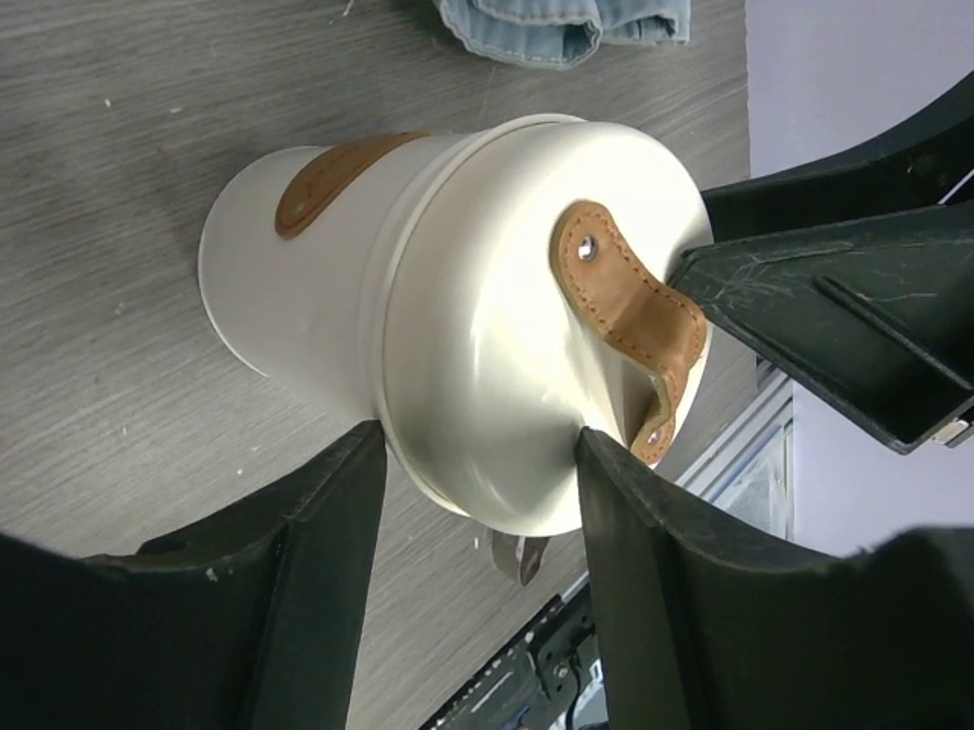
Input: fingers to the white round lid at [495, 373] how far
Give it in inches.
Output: 1
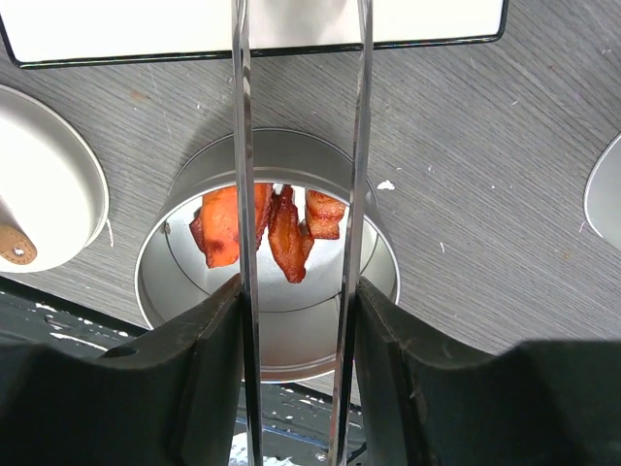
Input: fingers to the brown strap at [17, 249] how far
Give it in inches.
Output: 7
